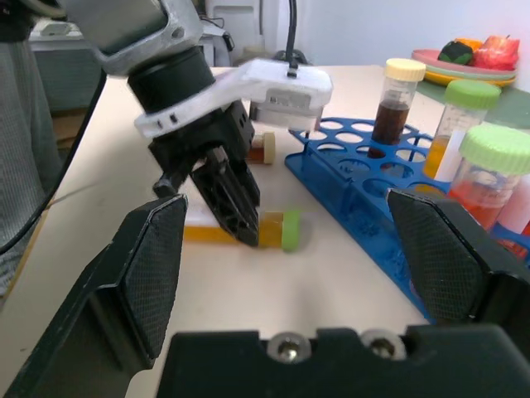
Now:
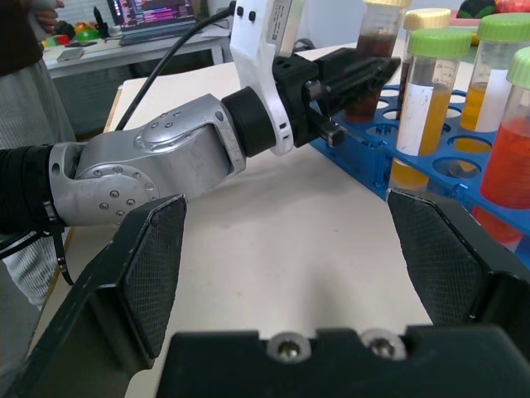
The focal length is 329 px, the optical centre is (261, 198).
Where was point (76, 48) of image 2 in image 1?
[63, 23]
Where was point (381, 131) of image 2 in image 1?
[352, 166]
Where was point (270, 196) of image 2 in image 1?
hidden
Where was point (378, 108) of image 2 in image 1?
[353, 142]
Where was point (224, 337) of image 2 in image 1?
on the gripper
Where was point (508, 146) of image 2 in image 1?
hidden
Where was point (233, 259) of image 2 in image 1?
[200, 273]
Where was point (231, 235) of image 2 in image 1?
[201, 248]
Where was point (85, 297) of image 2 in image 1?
on the gripper
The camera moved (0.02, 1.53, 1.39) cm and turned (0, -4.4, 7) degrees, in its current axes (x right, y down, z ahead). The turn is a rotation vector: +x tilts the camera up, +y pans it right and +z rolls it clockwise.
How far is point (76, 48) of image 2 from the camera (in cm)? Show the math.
Match in image 1: (63, 23)
Lens distortion: small
Without the rotation = (63, 23) rotated by (0, 4.4, -7) degrees = (77, 53)
Shift in y = 53 - 48 = 5 px, too small to triangulate
Depth: about 123.3 cm
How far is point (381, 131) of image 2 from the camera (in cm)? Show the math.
Match in image 1: (352, 166)
Lens distortion: small
Without the rotation = (352, 166) rotated by (0, 4.4, -7) degrees = (375, 153)
Shift in y = 153 - 131 = 22 px
Pixels from centre = 153 - 198 = -45 px
Depth = (focal length * move down - pixels from centre * move ahead) / shift = (329 * 1.53 - (-45) * 1.39) / 22 = (503.37 - (-62.55)) / 22 = 565.92 / 22 = 25.7 cm
